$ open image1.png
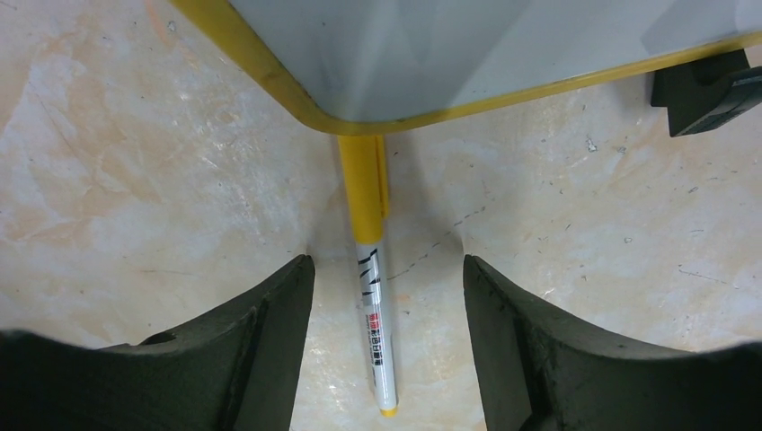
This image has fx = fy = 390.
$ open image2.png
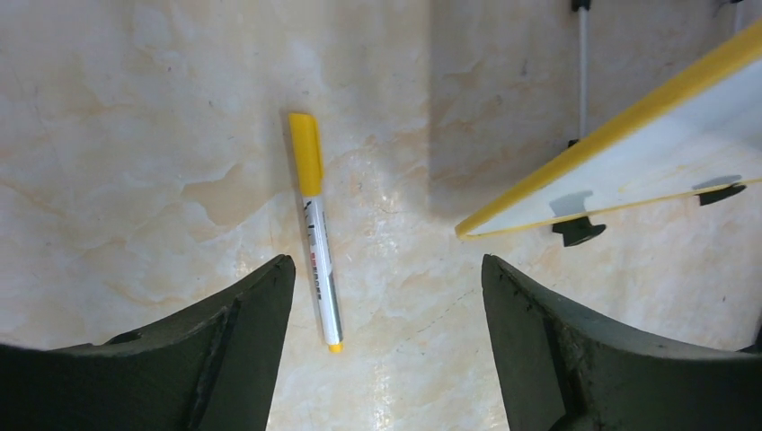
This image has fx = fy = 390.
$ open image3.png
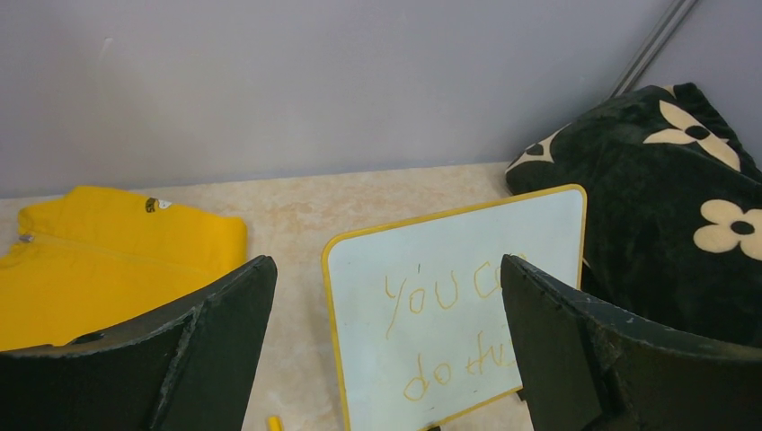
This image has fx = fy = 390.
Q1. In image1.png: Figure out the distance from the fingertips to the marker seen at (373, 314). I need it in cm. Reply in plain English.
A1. I estimate 2.2 centimeters.

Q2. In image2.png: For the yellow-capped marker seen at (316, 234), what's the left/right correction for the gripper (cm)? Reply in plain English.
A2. For the yellow-capped marker seen at (316, 234): 3.8 centimeters left.

